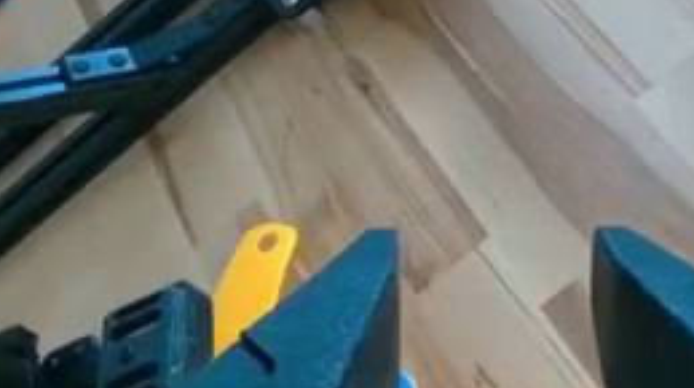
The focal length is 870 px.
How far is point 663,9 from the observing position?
1.265 ft

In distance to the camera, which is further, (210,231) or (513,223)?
(210,231)

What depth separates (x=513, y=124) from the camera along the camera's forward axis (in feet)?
1.330

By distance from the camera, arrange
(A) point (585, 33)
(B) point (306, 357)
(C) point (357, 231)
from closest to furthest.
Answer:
(B) point (306, 357), (A) point (585, 33), (C) point (357, 231)

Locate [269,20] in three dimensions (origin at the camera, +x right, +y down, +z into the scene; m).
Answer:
(-0.043, -0.098, 0.487)

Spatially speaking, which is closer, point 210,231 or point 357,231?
point 357,231

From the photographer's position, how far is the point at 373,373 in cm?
8.2

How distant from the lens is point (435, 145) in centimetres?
42.2

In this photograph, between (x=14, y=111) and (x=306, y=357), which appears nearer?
(x=306, y=357)

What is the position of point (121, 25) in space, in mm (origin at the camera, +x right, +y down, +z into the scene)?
(-133, -101, 522)

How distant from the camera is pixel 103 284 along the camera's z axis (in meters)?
0.494

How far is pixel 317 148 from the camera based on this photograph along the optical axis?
454 mm

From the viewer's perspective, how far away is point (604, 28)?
0.396 meters

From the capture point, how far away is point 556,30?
408 millimetres

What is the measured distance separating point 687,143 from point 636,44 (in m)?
0.054

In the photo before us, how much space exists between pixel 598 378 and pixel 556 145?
0.104m

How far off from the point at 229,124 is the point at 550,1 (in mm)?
188

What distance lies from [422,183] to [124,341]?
0.164 metres

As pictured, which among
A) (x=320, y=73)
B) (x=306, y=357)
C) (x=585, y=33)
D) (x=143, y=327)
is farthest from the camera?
(x=320, y=73)

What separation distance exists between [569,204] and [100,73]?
249mm

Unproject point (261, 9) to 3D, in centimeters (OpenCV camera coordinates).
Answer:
(-4.7, -10.3, 48.0)

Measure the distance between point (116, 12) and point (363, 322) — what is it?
1.590 ft

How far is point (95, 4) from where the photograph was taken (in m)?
0.564
